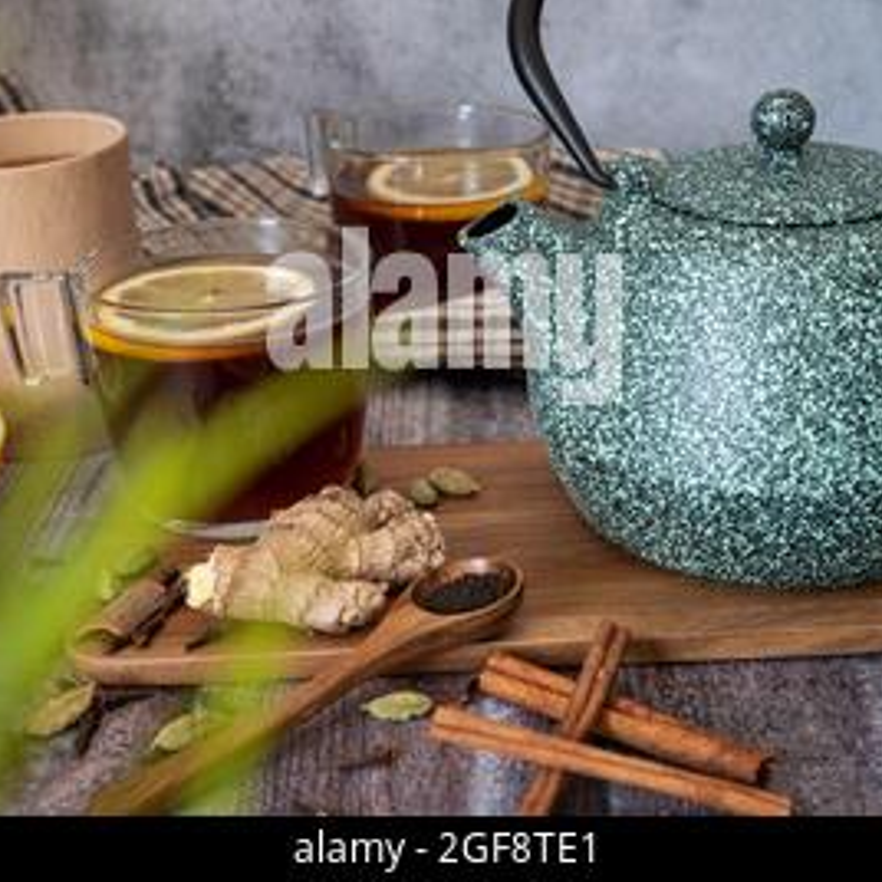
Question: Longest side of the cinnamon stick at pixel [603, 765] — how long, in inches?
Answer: 3.7 inches

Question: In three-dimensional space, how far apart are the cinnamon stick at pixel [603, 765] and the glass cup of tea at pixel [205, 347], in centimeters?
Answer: 18.0 centimeters

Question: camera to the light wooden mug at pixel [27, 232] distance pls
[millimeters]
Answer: 836 millimeters

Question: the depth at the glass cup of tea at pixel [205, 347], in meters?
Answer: 0.762 meters

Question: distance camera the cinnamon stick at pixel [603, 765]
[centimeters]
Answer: 66.3 centimeters

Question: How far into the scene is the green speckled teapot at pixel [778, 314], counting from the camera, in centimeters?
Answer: 69.6 centimeters

